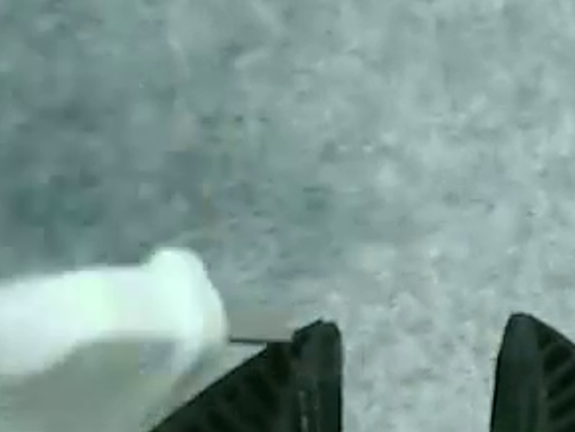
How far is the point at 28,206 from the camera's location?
0.518 ft

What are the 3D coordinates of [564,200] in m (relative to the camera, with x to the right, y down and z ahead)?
(0.048, -0.003, 0.152)

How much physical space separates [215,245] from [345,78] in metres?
0.036

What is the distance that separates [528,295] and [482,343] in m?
0.012

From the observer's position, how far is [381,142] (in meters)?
0.151

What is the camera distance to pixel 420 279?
157 millimetres

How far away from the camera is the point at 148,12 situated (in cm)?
14.9

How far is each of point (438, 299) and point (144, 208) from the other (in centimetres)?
5.3

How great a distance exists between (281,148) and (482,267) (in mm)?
41

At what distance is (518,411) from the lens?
0.113 m

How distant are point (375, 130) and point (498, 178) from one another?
0.075 feet

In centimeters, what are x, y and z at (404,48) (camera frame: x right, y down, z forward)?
(1.9, -2.8, 14.7)

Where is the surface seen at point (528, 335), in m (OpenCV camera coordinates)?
(0.033, 0.016, 0.120)

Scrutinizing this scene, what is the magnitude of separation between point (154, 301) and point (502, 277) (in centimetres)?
8.4

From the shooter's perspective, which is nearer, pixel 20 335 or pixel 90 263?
pixel 20 335

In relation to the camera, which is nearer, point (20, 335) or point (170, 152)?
point (20, 335)

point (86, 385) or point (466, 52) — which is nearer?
point (86, 385)

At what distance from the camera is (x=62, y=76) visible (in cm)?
15.3

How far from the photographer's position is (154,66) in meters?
0.151

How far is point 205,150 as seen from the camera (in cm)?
15.3

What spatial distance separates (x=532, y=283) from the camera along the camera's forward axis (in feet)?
0.512
